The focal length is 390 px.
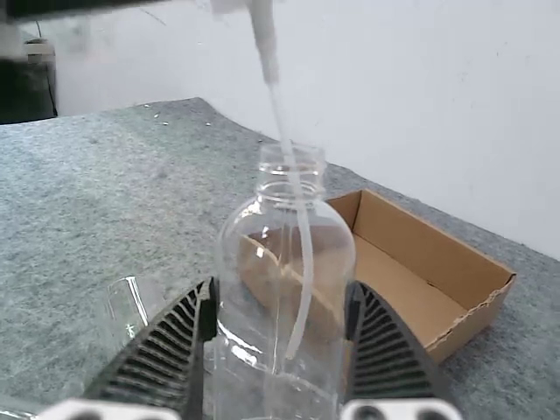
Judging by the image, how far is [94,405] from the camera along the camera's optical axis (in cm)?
7.6

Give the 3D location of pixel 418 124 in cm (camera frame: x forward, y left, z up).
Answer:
(49.1, -16.2, 10.7)

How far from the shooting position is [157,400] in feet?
0.27

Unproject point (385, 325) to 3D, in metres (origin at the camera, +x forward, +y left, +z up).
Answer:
(0.105, -0.026, -0.031)

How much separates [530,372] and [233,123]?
1.794ft

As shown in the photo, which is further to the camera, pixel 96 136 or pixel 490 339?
pixel 96 136

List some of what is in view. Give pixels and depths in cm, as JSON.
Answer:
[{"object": "upright bottle", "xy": [282, 290], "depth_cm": 12.7}]

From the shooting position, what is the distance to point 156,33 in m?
0.80

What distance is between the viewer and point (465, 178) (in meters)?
0.47

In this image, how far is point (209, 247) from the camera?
0.37 meters

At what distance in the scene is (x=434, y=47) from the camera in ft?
1.47

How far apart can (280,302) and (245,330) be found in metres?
0.02

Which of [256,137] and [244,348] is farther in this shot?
[256,137]

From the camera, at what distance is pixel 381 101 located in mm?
516

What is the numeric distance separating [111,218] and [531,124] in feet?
1.44

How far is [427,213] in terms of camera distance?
1.622ft

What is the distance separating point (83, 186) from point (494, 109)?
0.46m

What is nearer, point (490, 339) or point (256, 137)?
point (490, 339)
